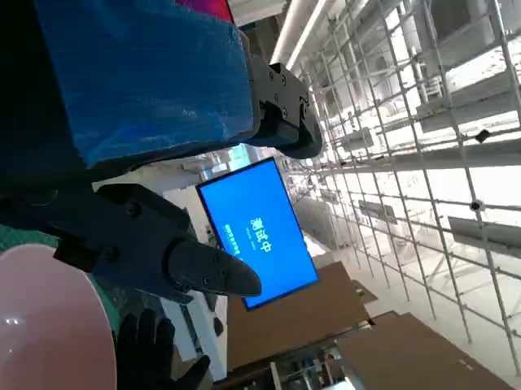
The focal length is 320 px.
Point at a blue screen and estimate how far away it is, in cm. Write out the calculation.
Position in the image: (256, 231)
Endpoints: (234, 172), (284, 295)
Size in pixels = sqrt((284 - 234)^2 + (295 - 172)^2) = 133 px
True size ≈ 59.5 cm
Distance = focal length * true size / size in pixels = 320 * 59.5 / 133 = 143.2 cm
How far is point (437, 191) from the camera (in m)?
3.517
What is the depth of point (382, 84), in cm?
387.4
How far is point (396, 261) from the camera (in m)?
4.623
